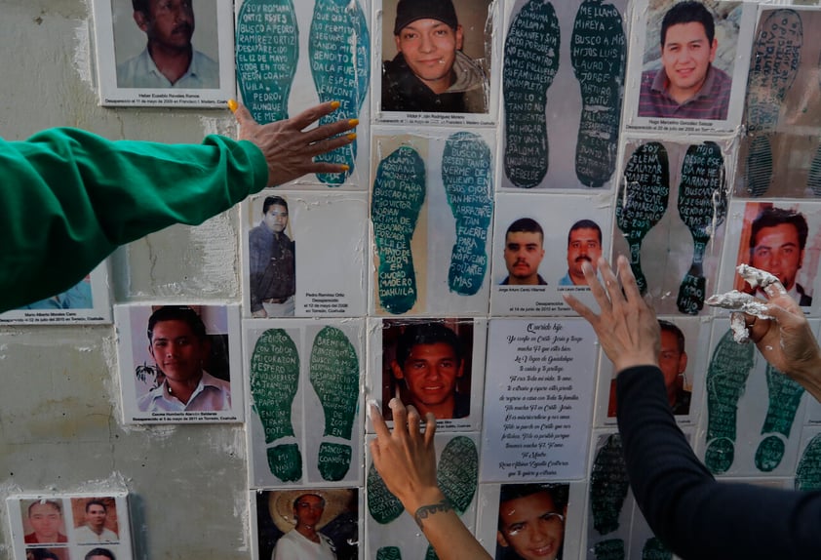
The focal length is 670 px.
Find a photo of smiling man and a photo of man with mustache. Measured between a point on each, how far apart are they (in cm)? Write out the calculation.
Photo of smiling man: at (429, 365), depth ≈ 103.0 cm
Photo of man with mustache: at (581, 251), depth ≈ 101.0 cm
Difference in the image plane ≈ 28.9 cm
Depth difference = 103.0 − 101.0 = 2.0 cm
Straight-line distance = √(difference in the image plane² + depth difference²) = √(28.9² + 2.0²) = 29.0 cm
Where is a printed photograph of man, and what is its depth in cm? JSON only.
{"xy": [272, 262], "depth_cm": 97.6}
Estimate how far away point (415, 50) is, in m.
0.94
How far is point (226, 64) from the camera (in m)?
0.93
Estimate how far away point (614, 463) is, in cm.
108.8
